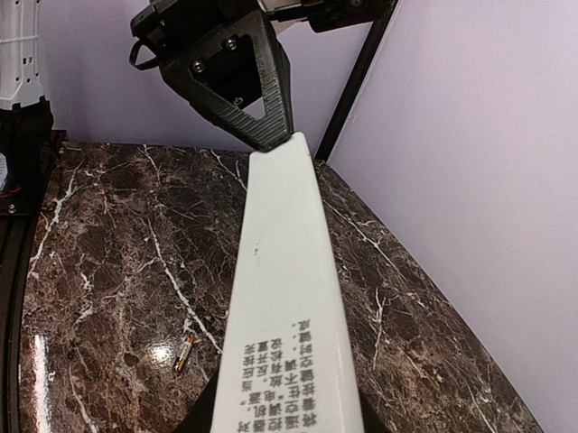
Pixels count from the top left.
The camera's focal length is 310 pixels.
Looking at this photo, is the surface at (56,79) farther from the camera than the surface at (90,357)? Return JSON.
Answer: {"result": true}
Is the surface at (317,92) in excess of 200 cm from the lens? Return JSON.
Answer: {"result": false}
Which object, the surface at (163,244) or the surface at (254,142), has more distance to the camera? Return JSON.
Answer: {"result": "surface at (163,244)"}
Tell me the distance from the viewpoint to the surface at (304,313). Report lengths in cm. Return JSON.
Answer: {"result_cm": 7.1}
How distant is the surface at (317,92) from the surface at (163,244) in cm? Return JSON.
Answer: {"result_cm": 60.2}
From this vantage point, how far off is the surface at (188,176) in cm? Return JSON.
Answer: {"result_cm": 59.6}
